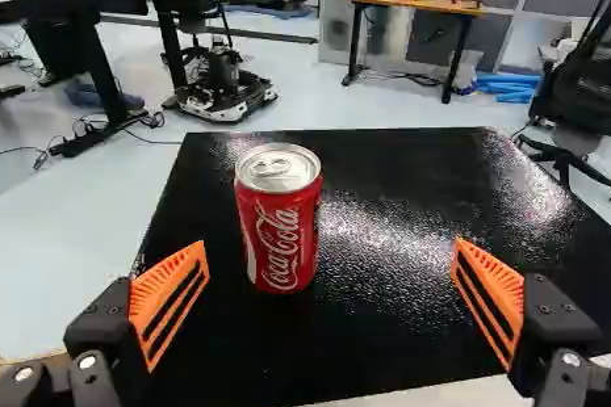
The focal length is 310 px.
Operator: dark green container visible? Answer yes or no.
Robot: No
